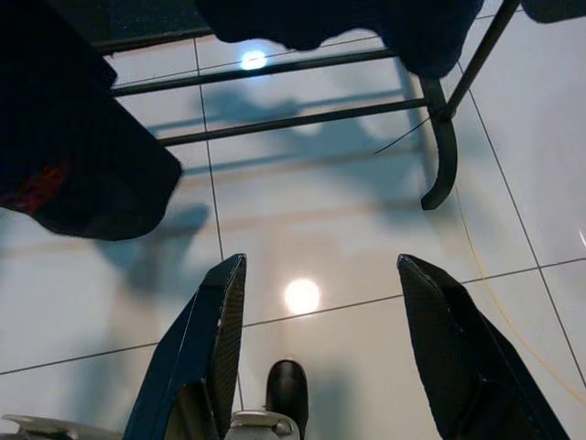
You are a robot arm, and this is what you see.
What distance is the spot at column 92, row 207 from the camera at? Estimated at 39.7 centimeters.
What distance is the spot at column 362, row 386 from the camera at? 64.8 centimeters or so.
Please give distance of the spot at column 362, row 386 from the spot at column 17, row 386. approx 61.6 centimeters
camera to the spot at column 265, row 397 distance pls The depth is 64.5 centimeters.
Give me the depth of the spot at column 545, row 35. The depth is 85.4 centimeters.
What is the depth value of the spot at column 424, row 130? 78.3 centimeters, roughly.
